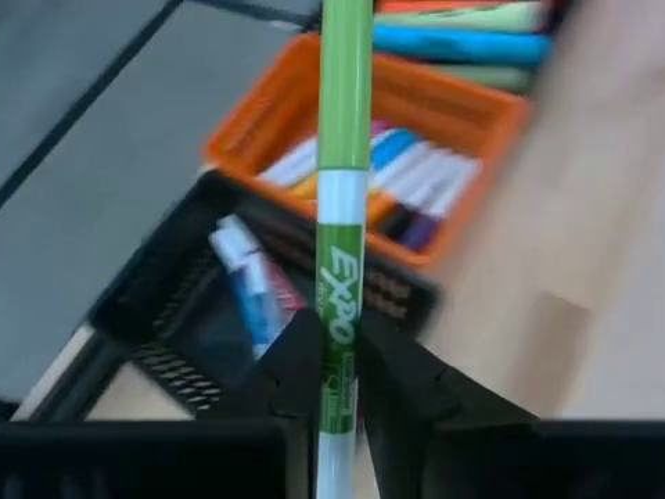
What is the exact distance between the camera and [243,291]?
26.3 cm

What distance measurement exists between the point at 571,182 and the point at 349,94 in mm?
237

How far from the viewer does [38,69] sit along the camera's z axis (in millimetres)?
1798

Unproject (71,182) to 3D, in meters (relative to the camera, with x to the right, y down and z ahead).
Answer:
(-0.903, -0.232, 1.481)

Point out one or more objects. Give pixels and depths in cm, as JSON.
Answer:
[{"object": "green marker", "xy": [341, 208], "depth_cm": 9.7}, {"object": "bins", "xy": [409, 125], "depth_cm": 29.7}]

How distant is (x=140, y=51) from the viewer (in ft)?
5.700

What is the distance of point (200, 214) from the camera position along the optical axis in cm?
27.5

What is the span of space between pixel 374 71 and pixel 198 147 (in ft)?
4.226

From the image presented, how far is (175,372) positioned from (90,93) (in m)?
1.806

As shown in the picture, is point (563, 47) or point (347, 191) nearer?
point (347, 191)

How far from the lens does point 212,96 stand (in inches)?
61.37

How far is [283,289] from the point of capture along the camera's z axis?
25.9cm

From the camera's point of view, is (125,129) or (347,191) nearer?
(347,191)

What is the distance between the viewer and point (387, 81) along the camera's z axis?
0.924 ft

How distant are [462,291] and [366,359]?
0.189 metres

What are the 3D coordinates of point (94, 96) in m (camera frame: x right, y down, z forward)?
(-0.918, -0.591, 1.662)

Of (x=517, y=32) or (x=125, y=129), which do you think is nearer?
(x=517, y=32)

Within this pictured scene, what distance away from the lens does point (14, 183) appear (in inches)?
59.80
